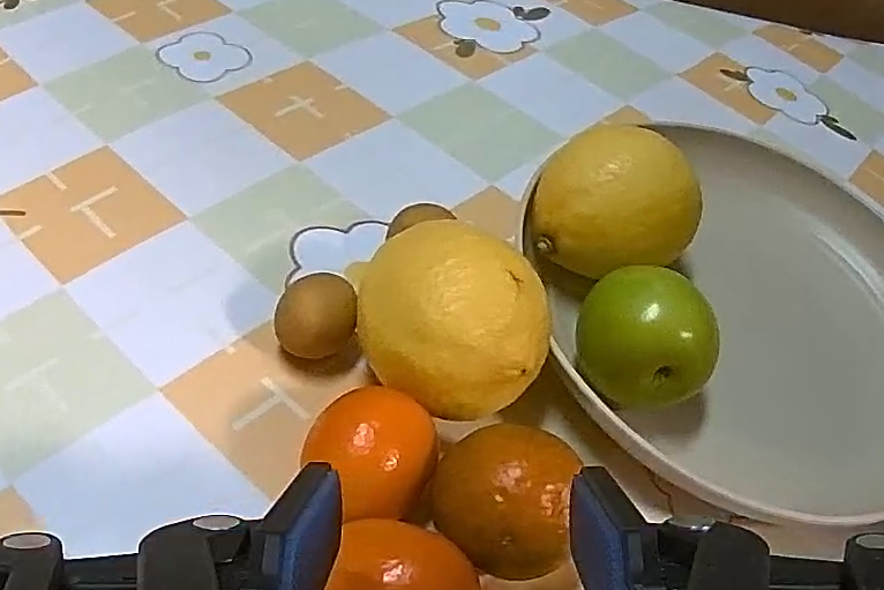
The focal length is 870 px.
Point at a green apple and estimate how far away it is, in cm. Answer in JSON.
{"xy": [645, 333], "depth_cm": 25.9}
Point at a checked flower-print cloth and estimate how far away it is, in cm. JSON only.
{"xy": [8, 146], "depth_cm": 31.3}
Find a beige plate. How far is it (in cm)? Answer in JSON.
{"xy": [839, 308], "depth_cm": 34.1}
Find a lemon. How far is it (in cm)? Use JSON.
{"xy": [614, 199], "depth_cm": 29.0}
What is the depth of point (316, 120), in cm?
36.3
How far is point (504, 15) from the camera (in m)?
0.464
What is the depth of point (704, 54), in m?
0.489
